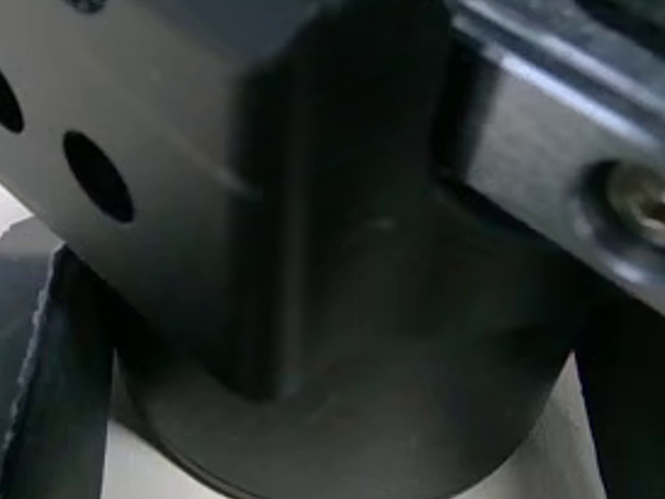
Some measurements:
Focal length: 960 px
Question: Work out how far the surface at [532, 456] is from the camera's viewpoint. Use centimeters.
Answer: 9.6 centimeters

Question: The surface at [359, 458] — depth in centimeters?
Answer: 7.5 centimeters

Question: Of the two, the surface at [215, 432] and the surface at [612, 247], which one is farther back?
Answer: The surface at [215, 432]

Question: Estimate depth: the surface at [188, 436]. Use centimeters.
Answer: 8.2 centimeters

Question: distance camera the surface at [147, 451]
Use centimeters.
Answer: 9.1 centimeters

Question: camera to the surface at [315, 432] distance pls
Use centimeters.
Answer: 7.3 centimeters

